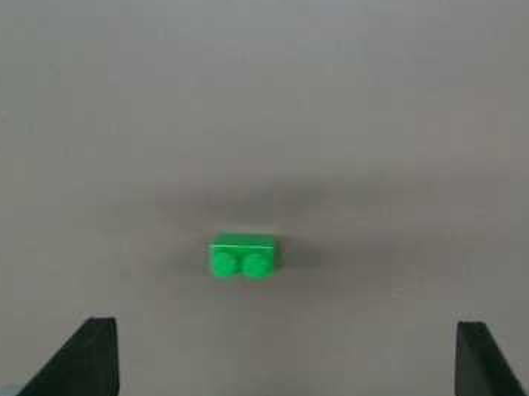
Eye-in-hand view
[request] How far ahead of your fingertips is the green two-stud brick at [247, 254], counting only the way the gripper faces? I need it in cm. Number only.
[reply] 40.0
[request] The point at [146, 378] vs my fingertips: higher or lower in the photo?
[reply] lower
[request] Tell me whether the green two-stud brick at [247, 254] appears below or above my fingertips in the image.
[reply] above
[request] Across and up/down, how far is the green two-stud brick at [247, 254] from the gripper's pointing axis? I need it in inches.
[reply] 2.7 to the left / 4.4 down
